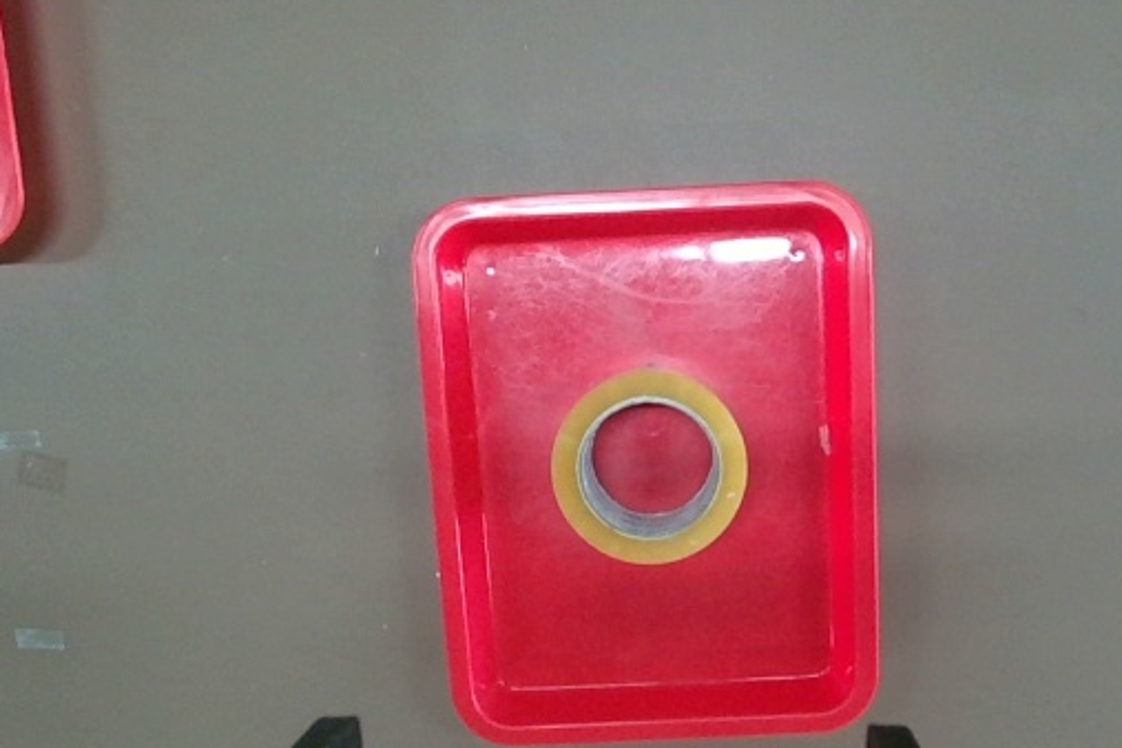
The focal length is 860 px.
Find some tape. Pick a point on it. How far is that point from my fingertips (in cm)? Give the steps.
Where the fingertips would meet: at (621, 744), depth ≈ 16.4 cm
Tape: at (645, 538), depth ≈ 49.3 cm
Forward = object depth - fingertip depth = 49.3 - 16.4 = 32.9 cm
Right of the fingertips ≈ -0.8 cm
Down from the fingertips ≈ 0.1 cm
Distance = √(forward² + right² + down²) = √(32.9² + (-0.8)² + 0.1²) = 32.9 cm
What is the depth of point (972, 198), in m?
0.52
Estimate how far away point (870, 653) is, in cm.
53.1
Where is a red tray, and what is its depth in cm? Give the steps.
Location: (651, 357)
Opposite edges: (638, 192), (663, 738)
Apparent size = √((663 - 638)² + (738 - 192)²) = 547 px
Real size ≈ 33.3 cm
Depth = focal length × real size / apparent size = 860 × 33.3 / 547 = 52.4 cm
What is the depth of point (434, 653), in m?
0.56
